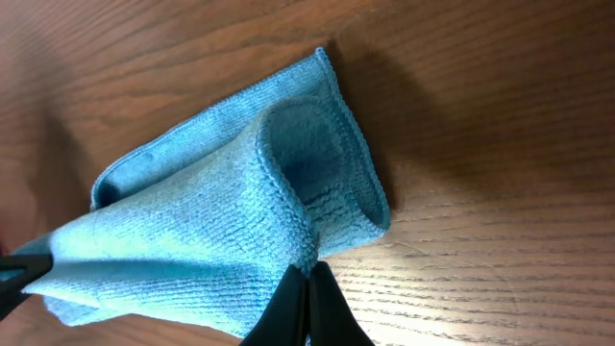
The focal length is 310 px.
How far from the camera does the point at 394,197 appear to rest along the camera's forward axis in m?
0.143

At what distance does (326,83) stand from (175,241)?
10.6 centimetres

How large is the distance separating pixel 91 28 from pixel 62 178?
5.52 inches

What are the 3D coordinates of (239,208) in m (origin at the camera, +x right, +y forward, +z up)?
(-0.025, 0.120, -0.014)

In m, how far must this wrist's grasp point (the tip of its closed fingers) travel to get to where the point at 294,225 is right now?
0.019

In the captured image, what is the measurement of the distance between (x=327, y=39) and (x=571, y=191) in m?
0.119

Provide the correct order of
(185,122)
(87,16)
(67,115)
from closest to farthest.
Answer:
(185,122), (87,16), (67,115)

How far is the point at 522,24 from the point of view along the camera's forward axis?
0.115 meters

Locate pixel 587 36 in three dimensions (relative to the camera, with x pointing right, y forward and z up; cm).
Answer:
(9.8, 10.7, 4.7)

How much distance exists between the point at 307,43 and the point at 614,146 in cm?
13.0

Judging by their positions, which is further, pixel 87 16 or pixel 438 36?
pixel 87 16

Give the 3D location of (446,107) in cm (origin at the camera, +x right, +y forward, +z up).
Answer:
(5.9, 13.0, 2.7)

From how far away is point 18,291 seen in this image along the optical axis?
0.755 ft

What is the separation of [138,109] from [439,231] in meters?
0.216

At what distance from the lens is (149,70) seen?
220 millimetres

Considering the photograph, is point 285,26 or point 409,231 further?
point 285,26

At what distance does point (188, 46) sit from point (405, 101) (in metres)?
0.143

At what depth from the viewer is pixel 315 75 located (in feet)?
0.503

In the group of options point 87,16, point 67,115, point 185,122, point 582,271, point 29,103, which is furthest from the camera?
point 29,103

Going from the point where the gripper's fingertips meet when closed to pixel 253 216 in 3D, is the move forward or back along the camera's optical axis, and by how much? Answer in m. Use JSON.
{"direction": "forward", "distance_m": 0.021}

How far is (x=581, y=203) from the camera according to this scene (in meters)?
0.111

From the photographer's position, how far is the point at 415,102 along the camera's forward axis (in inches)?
5.35

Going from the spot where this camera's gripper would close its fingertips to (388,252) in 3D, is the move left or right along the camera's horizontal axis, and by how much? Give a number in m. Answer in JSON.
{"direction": "right", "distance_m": 0.040}

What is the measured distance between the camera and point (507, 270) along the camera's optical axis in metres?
0.123

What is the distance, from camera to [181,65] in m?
0.204

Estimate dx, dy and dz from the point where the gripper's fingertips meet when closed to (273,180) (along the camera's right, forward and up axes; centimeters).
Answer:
(-1.1, 1.3, 3.2)

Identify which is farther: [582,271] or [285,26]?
[285,26]
